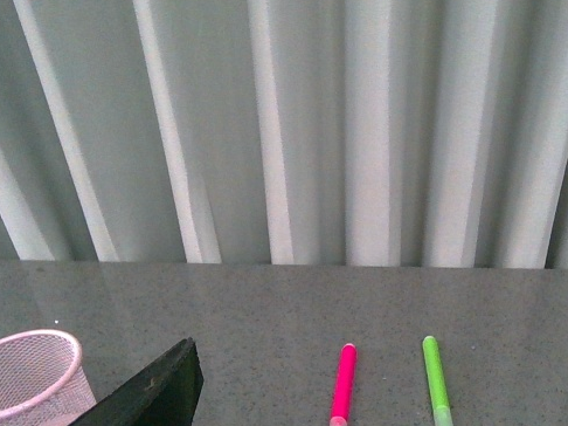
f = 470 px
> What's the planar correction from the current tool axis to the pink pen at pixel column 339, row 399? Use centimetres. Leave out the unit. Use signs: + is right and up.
-1.4, -25.9
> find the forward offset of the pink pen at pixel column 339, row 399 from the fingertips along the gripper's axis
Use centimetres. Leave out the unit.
22.2
